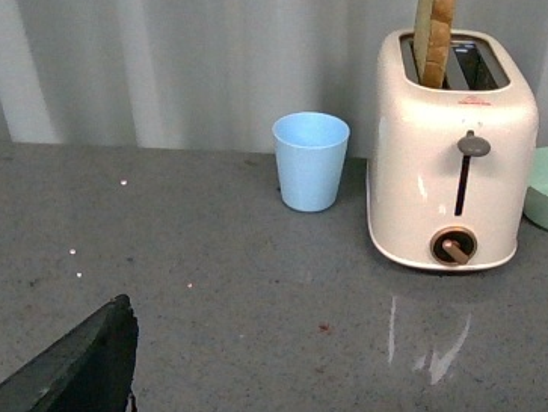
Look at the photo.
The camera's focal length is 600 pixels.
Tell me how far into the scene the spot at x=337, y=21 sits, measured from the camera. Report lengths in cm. 66.8 centimetres.
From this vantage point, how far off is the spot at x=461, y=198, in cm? 48.0 centimetres.
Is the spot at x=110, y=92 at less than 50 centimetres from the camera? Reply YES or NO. NO.
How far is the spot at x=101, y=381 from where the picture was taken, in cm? 8.8 centimetres.
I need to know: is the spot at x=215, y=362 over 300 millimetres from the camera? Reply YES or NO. YES.
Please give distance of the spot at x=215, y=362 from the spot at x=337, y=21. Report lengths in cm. 40.2 centimetres.
